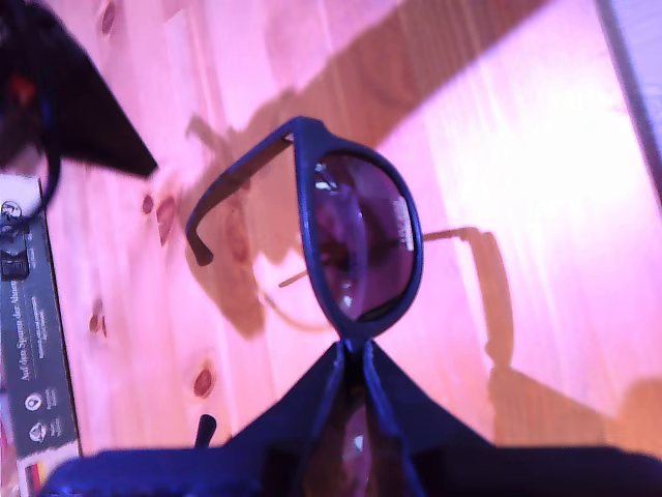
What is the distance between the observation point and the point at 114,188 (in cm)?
41.7

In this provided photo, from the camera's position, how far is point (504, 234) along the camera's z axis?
0.23 metres

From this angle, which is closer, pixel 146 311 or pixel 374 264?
pixel 374 264

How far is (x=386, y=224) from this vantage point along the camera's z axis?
0.14 m

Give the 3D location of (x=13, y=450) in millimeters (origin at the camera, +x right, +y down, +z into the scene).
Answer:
(-280, 170, 403)

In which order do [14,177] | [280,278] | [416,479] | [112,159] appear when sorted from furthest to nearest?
1. [14,177]
2. [280,278]
3. [112,159]
4. [416,479]

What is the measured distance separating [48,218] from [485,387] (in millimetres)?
463

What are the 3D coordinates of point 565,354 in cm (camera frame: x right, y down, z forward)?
(10.1, 4.5, 21.0)

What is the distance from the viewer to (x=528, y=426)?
218 millimetres

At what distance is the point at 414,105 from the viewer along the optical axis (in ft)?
0.82

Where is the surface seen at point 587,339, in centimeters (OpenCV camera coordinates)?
(10.8, 3.7, 20.5)

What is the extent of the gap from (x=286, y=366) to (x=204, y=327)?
0.08 m

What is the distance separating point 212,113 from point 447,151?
18.7 cm

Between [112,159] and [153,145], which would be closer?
[112,159]

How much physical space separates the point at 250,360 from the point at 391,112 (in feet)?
0.61

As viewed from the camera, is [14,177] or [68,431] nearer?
[68,431]

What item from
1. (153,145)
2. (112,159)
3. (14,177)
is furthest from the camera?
(14,177)

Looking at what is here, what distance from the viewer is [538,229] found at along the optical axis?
21.6cm

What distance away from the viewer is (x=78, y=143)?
20.7 cm

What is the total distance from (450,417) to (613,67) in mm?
183

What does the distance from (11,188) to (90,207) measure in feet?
0.34

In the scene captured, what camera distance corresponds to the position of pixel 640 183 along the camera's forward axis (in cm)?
19.4

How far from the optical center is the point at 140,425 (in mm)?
392
